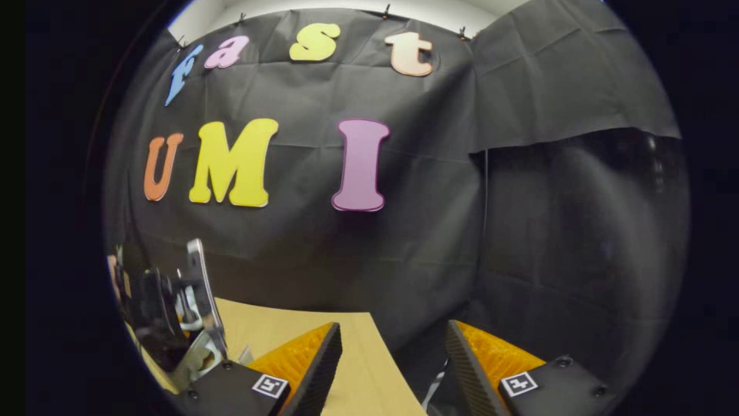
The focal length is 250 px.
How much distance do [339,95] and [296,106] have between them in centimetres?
15.1

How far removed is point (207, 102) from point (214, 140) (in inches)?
7.93

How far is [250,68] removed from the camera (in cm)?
74.2

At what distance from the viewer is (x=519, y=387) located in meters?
0.05

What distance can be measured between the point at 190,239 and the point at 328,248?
0.49m

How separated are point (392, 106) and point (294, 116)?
0.33 meters

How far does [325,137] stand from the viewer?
781mm

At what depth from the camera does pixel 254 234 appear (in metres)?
0.73

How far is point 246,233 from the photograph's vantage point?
72.9cm

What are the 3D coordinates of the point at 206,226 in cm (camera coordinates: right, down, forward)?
(-54.3, 5.2, 71.0)

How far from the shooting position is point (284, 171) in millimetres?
763

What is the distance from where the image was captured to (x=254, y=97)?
29.16 inches

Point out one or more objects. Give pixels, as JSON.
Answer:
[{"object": "dark cloth wall", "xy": [557, 227]}]

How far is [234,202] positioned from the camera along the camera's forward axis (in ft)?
2.40

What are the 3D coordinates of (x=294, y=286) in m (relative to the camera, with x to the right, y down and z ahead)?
(-0.244, 0.279, 0.752)
